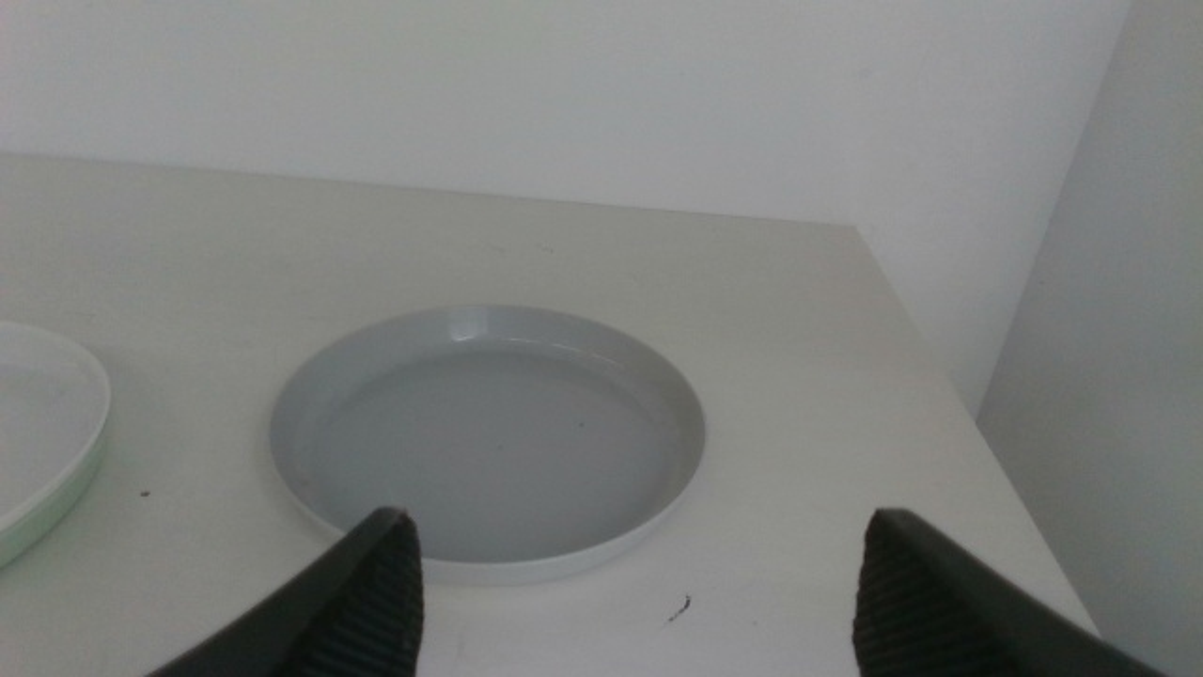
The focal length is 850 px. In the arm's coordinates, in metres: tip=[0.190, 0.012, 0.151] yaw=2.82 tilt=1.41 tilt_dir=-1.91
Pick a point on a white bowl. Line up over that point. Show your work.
White bowl: at (57, 395)
Going straight down, the gripper lands: below the picture
Gap right in the picture ~ -0.243 m
Gap up in the picture ~ 0.236 m
Picture right, in the arm's axes = (cos(yaw), sin(yaw)) = (cos(2.82), sin(2.82)) = (-0.949, 0.316)
Picture up, in the arm's axes = (-sin(yaw), cos(yaw)) = (-0.316, -0.949)
Move = gap right * picture right + gap up * picture up = -0.243 * (-0.949, 0.316) + 0.236 * (-0.316, -0.949) = (0.156, -0.301) m
New position = tip + move = (0.190, 0.012) + (0.156, -0.301) = (0.346, -0.289) m
Distance to move = sqrt(0.156**2 + (-0.301)**2) = 0.339 m
Lined up before moving (within 0.02 m)? 0.339 >= 0.02, so no
